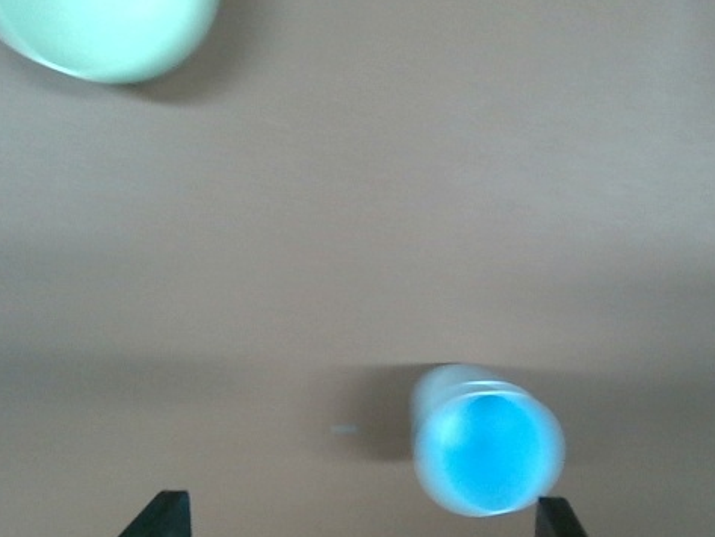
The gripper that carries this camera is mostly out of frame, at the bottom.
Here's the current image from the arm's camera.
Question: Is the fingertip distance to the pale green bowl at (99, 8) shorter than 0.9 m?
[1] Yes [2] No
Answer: [1] Yes

